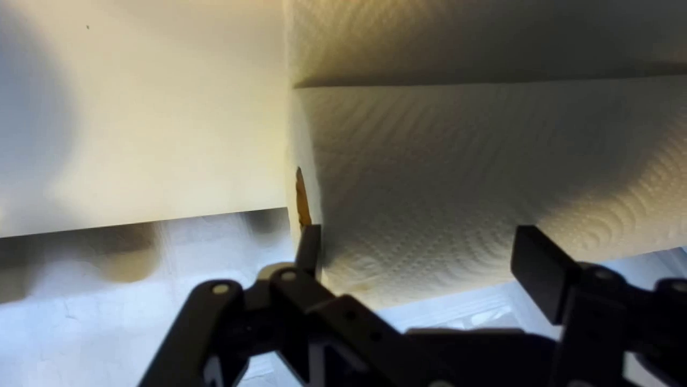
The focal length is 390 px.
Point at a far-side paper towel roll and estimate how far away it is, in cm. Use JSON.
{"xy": [437, 164], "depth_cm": 16.8}
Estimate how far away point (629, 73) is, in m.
0.25
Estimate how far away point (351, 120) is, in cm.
17.1
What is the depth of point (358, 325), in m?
0.09
